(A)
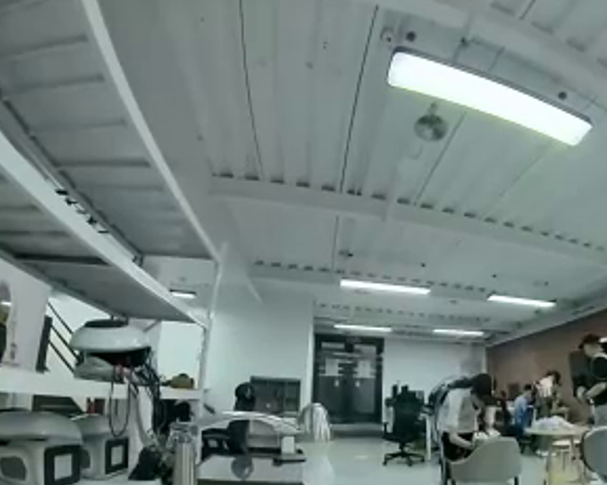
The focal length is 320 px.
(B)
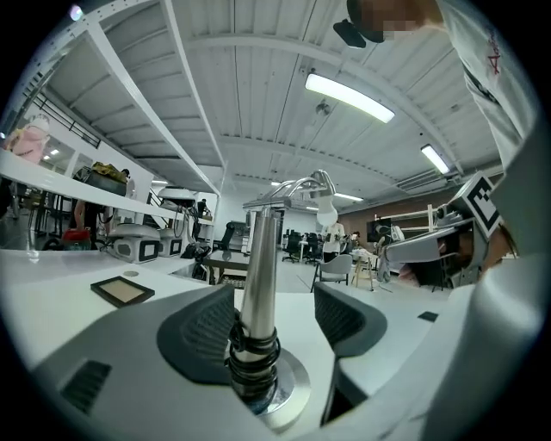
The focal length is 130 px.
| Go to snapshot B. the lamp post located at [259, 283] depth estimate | 0.10 meters |
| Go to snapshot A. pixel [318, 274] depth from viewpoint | 4.76 meters |
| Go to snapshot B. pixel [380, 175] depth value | 2.86 meters |
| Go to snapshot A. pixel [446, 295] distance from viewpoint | 4.24 meters |
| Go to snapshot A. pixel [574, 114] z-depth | 1.28 meters |
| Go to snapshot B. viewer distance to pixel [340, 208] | 4.60 meters |
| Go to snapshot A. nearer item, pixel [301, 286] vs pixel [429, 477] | Pixel [429, 477] |
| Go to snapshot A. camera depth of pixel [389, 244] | 3.77 meters |
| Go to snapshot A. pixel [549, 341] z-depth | 3.86 meters |
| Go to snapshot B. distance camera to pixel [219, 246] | 2.65 meters |
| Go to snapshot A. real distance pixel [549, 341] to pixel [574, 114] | 4.28 meters |
